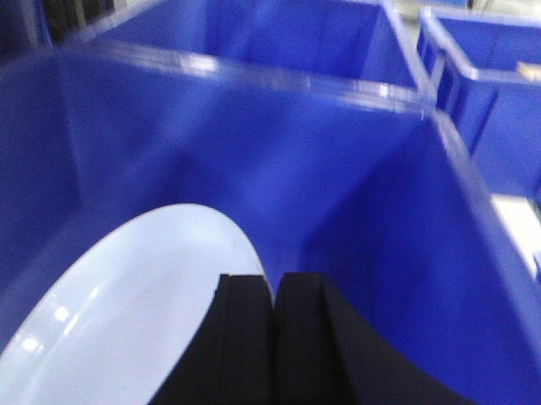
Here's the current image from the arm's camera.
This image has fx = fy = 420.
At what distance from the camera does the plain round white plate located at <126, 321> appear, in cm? about 25.6 cm
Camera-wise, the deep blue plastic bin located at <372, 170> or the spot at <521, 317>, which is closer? the spot at <521, 317>
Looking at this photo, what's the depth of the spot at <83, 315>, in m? about 0.262 m
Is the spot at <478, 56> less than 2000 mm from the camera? yes
